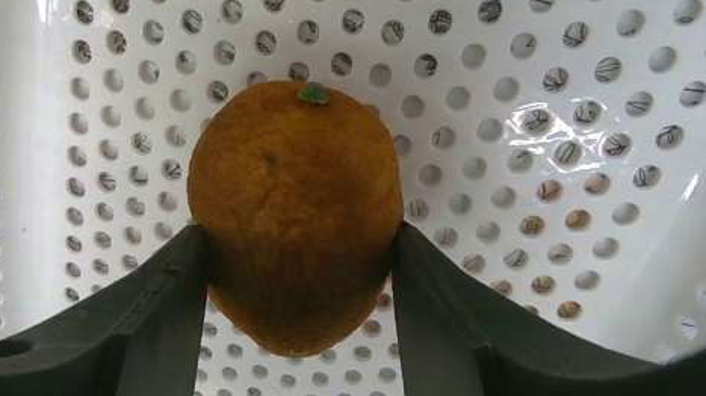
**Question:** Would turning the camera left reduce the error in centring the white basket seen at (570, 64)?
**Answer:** no

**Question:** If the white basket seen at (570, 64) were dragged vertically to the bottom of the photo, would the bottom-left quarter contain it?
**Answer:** no

